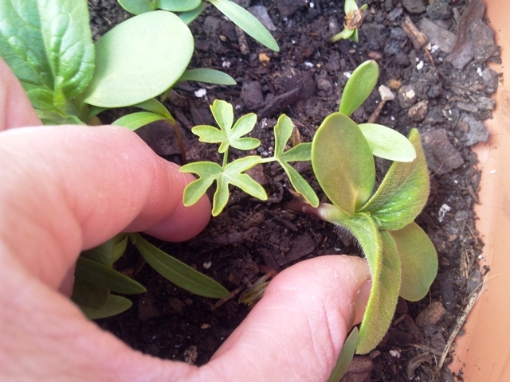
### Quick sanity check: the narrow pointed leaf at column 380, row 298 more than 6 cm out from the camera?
yes

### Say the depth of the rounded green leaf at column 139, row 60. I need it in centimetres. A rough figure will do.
Approximately 14 cm.

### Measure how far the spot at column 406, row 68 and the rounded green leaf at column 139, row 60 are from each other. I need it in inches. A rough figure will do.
Roughly 4 in.

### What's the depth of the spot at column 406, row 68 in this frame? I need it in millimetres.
Looks like 185 mm.

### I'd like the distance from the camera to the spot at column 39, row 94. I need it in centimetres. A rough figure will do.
Its depth is about 14 cm.

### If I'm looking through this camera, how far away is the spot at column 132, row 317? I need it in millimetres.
Somewhere near 158 mm.

